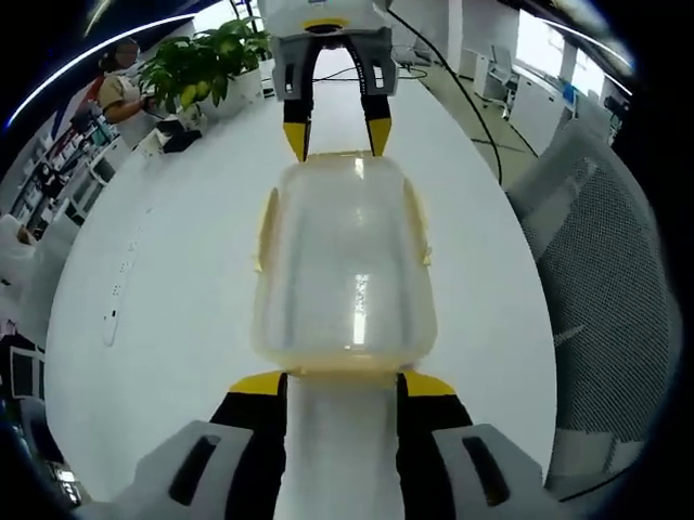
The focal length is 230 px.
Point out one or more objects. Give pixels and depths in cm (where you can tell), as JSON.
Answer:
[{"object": "leafy green potted plant", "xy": [205, 63]}, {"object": "long white table", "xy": [163, 302], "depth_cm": 21.6}, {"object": "grey mesh chair", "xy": [607, 271]}]

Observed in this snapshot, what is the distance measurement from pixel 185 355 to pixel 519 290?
356 mm

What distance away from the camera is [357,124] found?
0.357 meters

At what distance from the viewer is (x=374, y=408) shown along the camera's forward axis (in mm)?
156

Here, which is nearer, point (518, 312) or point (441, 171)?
point (518, 312)

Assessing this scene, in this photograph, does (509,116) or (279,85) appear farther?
(509,116)

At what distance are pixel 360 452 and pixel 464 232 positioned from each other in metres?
0.238

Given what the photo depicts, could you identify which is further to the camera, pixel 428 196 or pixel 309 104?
pixel 428 196

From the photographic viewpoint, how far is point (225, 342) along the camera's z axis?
0.624 feet

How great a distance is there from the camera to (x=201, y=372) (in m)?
0.176

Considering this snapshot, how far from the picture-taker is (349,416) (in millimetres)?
154

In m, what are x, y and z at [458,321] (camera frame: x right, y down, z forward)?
(0.102, 0.048, 0.184)

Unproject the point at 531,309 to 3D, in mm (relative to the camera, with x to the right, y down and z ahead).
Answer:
(196, 44, 177)

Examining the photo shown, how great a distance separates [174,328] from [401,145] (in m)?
0.397

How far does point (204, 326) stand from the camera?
0.654 ft

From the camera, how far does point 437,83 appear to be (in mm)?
2437

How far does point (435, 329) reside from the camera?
0.182m
